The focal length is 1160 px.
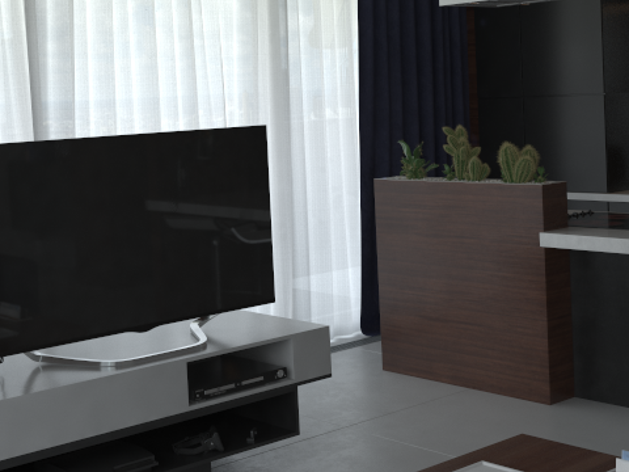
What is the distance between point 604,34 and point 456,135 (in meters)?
1.53

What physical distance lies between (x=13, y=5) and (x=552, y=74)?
3.15 metres

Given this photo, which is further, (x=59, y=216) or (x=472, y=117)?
(x=472, y=117)

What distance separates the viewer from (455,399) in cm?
528

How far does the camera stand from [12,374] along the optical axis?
3960mm

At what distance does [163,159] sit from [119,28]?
1612mm

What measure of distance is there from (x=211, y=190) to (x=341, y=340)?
96.4 inches

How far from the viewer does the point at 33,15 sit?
5.26 metres

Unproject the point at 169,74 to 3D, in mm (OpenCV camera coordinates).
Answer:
(-730, -816, 5784)

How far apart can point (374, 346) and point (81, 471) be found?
2752mm

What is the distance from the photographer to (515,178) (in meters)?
5.14

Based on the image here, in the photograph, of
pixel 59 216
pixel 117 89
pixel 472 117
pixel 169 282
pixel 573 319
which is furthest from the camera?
pixel 472 117

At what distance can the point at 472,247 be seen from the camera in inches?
210

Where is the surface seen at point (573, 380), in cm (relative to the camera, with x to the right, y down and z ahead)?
(115, 64, 521)

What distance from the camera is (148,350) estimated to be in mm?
4227

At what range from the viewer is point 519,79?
690 centimetres

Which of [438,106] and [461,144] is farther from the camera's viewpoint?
[438,106]

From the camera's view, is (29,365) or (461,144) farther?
(461,144)

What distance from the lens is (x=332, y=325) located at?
6.59 m

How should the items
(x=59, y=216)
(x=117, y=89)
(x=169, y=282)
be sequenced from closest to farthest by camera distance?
(x=59, y=216) → (x=169, y=282) → (x=117, y=89)

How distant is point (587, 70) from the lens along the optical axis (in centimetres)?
653

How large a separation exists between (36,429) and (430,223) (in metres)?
2.40

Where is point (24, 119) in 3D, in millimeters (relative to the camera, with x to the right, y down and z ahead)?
(-1339, -536, 5303)
